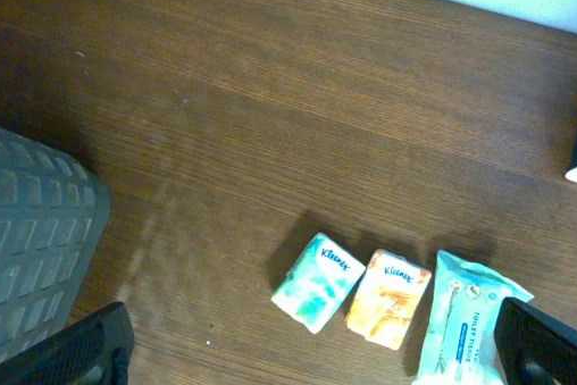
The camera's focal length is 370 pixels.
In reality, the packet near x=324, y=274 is 75 mm wide.
